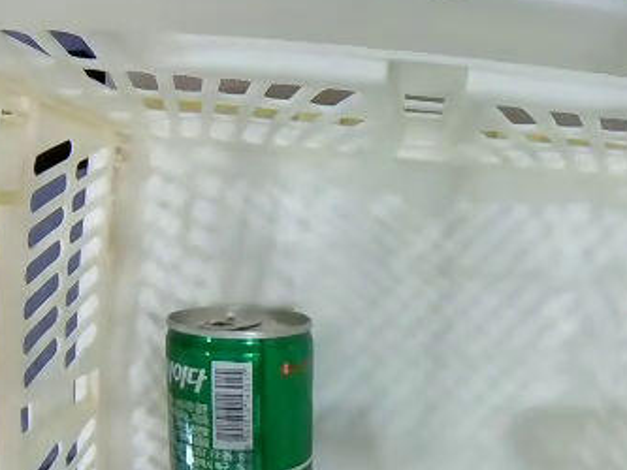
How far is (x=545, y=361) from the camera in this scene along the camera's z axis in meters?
0.263

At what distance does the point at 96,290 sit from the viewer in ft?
0.878

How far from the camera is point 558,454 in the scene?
26.3 cm

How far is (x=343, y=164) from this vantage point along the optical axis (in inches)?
9.90

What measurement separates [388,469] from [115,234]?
0.151 meters

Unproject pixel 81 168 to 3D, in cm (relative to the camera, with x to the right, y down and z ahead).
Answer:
(-8.5, -2.3, 24.0)

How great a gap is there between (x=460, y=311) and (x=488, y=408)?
0.044 metres

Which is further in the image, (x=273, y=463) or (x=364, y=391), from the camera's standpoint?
(x=364, y=391)

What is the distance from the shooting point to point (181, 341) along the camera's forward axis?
218 millimetres

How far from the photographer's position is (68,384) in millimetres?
247

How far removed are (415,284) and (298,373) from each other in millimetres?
65

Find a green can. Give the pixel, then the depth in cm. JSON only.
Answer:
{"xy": [241, 461], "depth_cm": 21.7}

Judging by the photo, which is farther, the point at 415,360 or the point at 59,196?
the point at 415,360

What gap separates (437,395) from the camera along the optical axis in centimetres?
27.5

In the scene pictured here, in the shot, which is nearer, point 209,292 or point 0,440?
point 0,440

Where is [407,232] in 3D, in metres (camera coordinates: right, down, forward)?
(0.036, -0.001, 0.258)

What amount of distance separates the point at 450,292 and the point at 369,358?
4.4cm

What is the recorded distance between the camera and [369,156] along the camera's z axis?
24.9 cm
